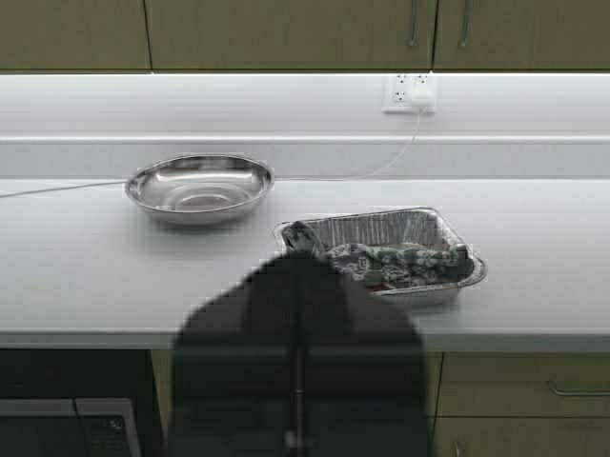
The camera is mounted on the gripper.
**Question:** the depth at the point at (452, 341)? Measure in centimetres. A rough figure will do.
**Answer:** 86

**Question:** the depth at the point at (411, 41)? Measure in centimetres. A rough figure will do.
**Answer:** 91

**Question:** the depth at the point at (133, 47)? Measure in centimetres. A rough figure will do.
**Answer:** 91

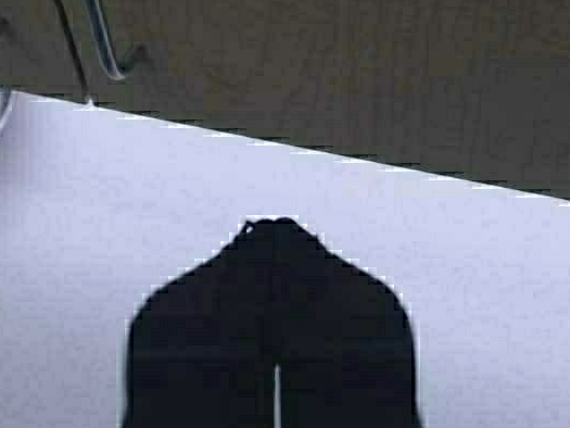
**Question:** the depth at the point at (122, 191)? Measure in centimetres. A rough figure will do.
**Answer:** 71

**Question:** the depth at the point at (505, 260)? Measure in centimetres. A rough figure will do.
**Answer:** 66

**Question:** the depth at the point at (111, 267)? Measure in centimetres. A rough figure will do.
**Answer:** 66

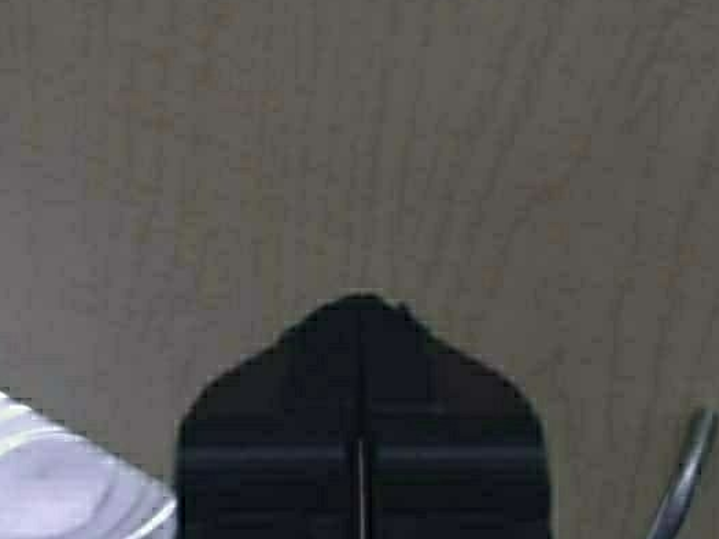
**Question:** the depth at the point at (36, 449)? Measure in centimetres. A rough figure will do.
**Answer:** 78

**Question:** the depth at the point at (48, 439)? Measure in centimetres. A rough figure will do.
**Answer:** 79

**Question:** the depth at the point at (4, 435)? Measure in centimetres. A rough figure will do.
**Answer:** 78

